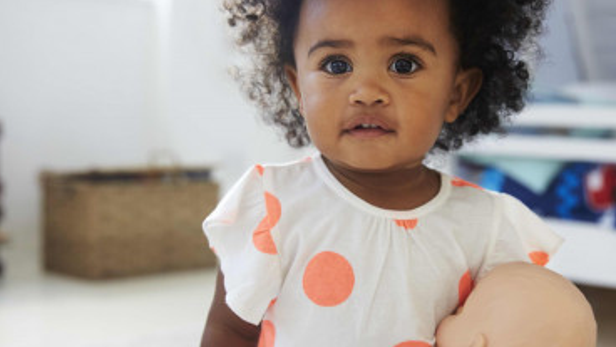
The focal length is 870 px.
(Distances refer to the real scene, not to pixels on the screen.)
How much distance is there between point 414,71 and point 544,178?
1.40 m

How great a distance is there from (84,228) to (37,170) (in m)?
0.66

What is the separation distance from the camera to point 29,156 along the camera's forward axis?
329cm

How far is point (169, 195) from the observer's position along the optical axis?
2.93 m

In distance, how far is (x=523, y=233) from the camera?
2.59 feet

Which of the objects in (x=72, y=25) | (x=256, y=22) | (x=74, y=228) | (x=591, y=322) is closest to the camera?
(x=591, y=322)

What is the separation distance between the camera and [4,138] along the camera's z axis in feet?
10.6

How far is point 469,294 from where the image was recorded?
745 millimetres

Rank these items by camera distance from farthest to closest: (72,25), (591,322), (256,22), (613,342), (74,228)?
(72,25), (74,228), (613,342), (256,22), (591,322)

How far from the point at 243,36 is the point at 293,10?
0.08 metres

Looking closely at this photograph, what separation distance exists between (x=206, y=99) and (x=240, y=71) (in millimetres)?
2754

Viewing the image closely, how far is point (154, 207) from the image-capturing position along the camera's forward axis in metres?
2.90

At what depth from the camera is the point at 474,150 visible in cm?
207

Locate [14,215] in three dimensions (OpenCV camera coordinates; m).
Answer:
(-1.07, 0.15, 3.27)

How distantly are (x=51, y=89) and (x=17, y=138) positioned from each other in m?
0.22

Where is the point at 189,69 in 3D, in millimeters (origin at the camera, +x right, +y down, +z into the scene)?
(-474, -418, 3573)

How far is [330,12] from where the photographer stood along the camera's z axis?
2.36 feet

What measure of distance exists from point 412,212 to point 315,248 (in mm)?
92

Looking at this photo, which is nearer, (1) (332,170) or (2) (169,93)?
(1) (332,170)

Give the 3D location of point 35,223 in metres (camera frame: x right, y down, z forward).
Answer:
(-1.01, 0.19, 3.32)

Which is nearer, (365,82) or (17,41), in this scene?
(365,82)

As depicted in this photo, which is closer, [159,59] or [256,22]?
[256,22]

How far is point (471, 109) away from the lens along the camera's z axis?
33.6 inches
